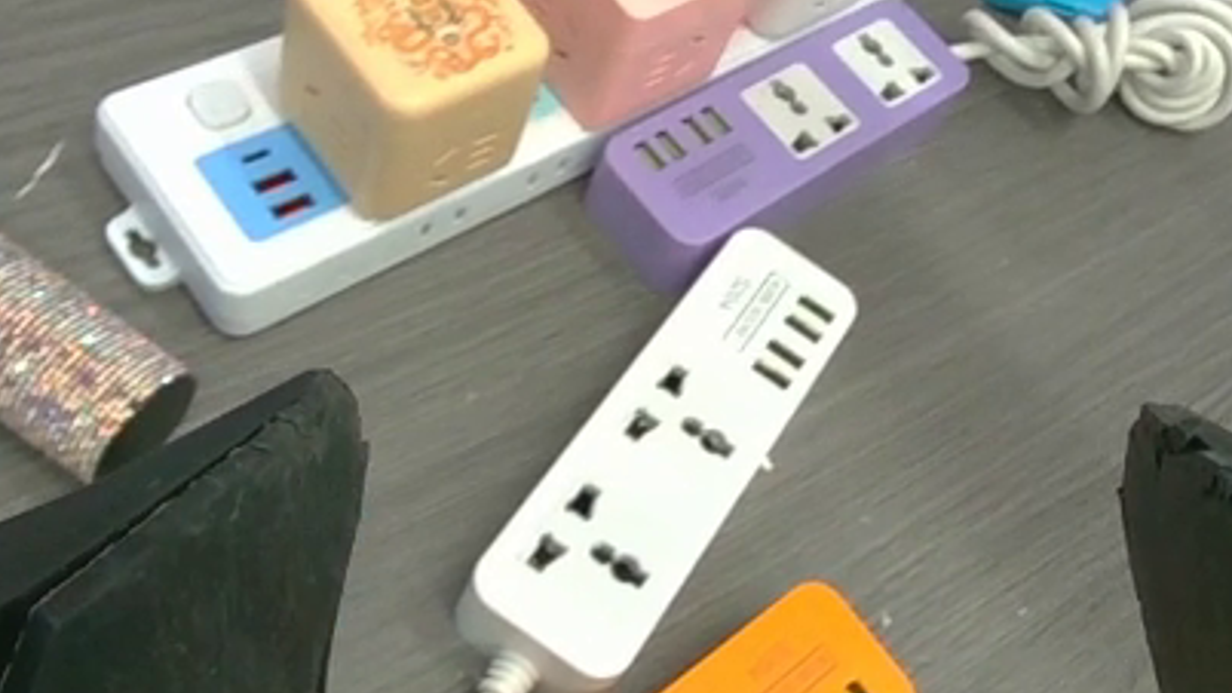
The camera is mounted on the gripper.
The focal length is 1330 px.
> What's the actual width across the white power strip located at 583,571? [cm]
I'd put it at 4.8 centimetres.
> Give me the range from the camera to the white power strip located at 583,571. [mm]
357 millimetres.
